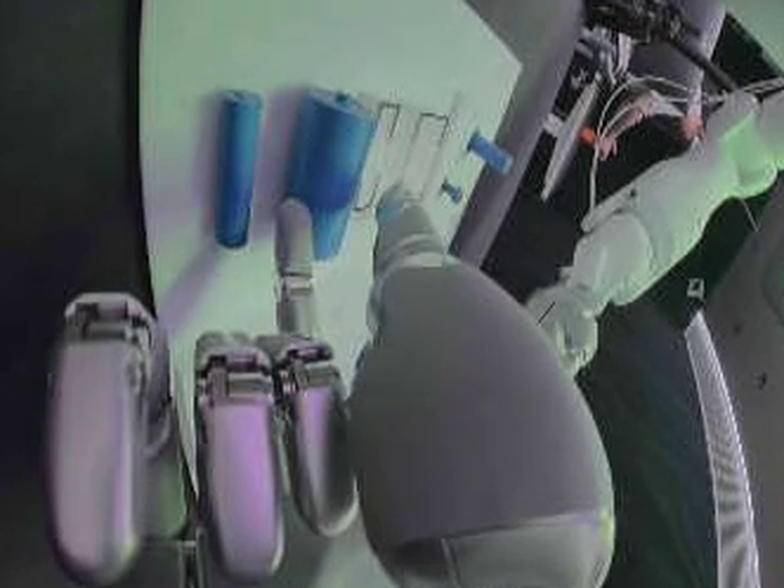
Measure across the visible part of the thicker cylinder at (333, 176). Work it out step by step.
True span ≈ 3.1 cm
Edges: (290, 164), (360, 184)
Span in the image = √((360 - 290)² + (184 - 164)²) = 73 px
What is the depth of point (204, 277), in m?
0.14
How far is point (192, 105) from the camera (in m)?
0.10
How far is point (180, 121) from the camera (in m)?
0.10
